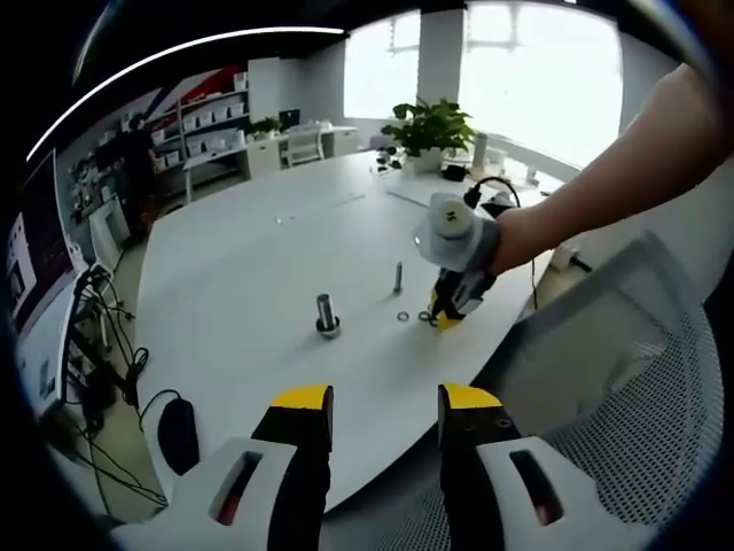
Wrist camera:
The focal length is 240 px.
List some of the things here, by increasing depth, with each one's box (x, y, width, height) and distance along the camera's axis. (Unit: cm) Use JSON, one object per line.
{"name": "metal bolt", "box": [317, 294, 19, 37], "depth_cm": 30.4}
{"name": "white desk", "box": [135, 152, 397, 357], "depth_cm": 40.1}
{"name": "green potted plant", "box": [377, 99, 98, 73], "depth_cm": 89.0}
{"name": "white desk", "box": [184, 126, 173, 78], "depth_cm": 213.6}
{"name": "green potted plant", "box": [251, 117, 31, 22], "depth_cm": 276.7}
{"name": "white chair", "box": [286, 124, 39, 44], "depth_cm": 283.1}
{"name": "computer monitor", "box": [279, 109, 21, 22], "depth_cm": 337.5}

